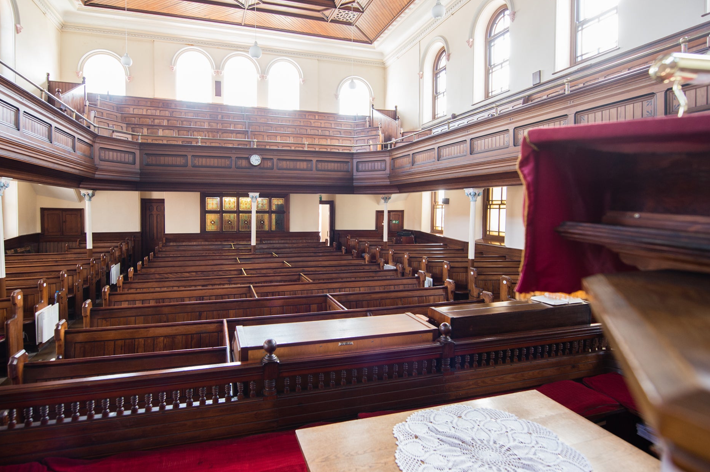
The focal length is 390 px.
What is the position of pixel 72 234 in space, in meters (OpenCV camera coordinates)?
(-8.87, -0.07, 11.71)

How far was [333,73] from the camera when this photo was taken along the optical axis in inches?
628

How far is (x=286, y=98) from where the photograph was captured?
50.7ft

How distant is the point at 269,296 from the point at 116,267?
6.18 m

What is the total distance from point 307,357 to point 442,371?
108cm

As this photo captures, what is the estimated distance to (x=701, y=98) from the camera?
4.20 metres

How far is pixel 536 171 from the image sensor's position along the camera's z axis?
1038mm

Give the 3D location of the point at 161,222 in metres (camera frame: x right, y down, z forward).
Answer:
(-6.75, -0.48, 13.23)

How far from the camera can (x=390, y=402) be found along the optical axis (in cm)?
303

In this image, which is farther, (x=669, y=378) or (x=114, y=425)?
(x=114, y=425)

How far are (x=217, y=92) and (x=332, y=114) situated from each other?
4391 millimetres

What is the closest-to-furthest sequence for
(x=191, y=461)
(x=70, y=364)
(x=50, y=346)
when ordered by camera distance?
(x=191, y=461)
(x=70, y=364)
(x=50, y=346)

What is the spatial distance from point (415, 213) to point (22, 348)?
12.8 metres

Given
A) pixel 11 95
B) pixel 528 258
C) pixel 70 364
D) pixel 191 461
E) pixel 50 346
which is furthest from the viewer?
pixel 50 346

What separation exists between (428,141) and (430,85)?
5.34m

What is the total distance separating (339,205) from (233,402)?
1302 centimetres

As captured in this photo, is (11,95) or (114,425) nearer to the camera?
(114,425)

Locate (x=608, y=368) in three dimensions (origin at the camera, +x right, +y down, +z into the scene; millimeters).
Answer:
(2297, 1200, 3834)

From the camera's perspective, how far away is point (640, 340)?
539 millimetres

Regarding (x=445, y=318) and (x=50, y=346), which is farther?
(x=50, y=346)

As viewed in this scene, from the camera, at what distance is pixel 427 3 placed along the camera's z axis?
12.5 metres

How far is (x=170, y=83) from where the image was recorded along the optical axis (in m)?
13.8

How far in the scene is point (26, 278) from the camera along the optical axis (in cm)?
611
